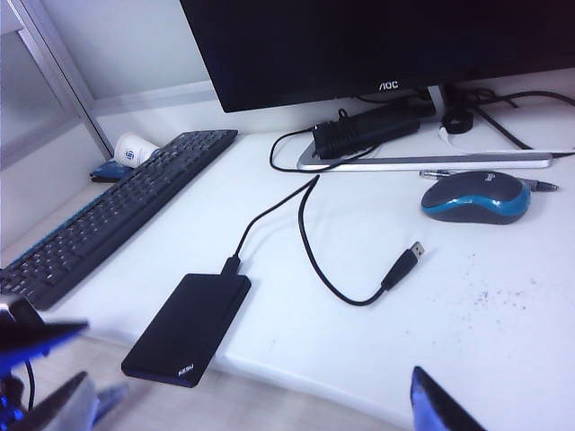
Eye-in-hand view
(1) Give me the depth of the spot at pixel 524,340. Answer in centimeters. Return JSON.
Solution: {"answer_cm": 28.8}
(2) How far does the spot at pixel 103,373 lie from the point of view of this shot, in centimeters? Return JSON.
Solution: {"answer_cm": 46.1}
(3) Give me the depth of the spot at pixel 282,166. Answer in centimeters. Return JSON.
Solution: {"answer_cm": 62.3}
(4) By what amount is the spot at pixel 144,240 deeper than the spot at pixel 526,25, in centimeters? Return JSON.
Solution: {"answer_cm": 15.3}
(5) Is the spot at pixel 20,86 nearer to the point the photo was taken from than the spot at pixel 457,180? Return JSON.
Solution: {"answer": false}
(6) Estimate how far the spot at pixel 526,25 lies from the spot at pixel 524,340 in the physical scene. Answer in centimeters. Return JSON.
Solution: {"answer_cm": 31.1}
